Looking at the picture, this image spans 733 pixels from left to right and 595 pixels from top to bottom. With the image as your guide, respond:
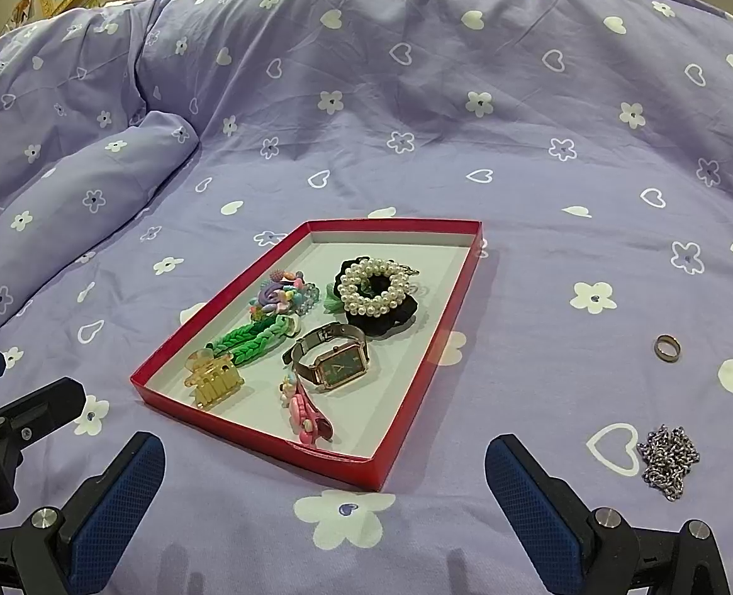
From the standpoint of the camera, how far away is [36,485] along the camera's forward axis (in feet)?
0.63

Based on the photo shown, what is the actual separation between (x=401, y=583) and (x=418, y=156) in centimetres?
53.6

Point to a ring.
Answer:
[668,348]

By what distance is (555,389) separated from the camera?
0.22 metres

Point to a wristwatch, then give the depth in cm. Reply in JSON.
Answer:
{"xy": [333, 364], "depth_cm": 25.0}

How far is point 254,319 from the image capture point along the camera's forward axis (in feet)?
1.11

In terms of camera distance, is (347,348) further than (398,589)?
Yes

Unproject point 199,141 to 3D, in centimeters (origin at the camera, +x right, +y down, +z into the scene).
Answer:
(-35.6, -35.0, 74.4)

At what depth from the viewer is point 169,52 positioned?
2.161ft

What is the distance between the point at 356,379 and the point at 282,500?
10.9 cm

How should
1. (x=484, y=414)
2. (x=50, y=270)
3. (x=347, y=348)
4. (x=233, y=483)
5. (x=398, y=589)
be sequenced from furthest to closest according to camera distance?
(x=50, y=270) > (x=347, y=348) > (x=484, y=414) > (x=233, y=483) > (x=398, y=589)

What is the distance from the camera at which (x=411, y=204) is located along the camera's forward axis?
1.599 feet

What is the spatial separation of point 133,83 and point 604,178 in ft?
3.26

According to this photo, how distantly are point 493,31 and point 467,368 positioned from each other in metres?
0.54

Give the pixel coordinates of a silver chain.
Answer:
(670, 458)

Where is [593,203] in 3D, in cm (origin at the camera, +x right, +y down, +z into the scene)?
(27.6, -11.6, 40.1)

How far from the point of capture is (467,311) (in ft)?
1.00

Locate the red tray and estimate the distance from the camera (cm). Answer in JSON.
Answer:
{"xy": [396, 421], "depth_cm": 19.2}

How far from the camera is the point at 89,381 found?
0.948 feet

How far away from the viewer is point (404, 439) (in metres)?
0.21

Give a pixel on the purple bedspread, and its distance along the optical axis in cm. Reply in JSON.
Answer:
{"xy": [440, 100], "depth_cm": 53.1}

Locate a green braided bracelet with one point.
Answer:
(255,342)

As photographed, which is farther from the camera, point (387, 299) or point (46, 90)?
point (46, 90)
